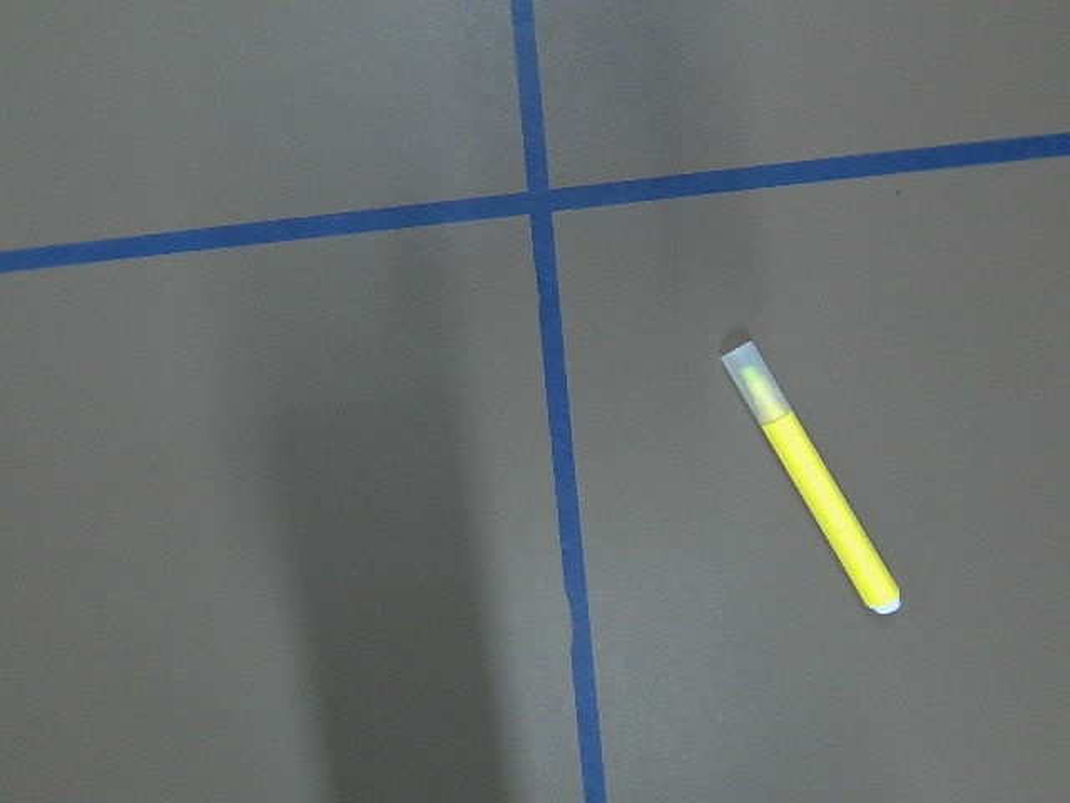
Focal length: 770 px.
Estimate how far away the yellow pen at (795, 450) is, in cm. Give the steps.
Real size ~ 13.4 cm
Opposite edges: (735, 349), (891, 611)
Size in the image = sqrt((891 - 735)**2 + (611 - 349)**2) = 305 px
Depth = focal length * real size / size in the image = 770 * 13.4 / 305 = 33.8 cm
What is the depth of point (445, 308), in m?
0.358
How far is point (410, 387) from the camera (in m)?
0.360
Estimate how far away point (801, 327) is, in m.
0.350
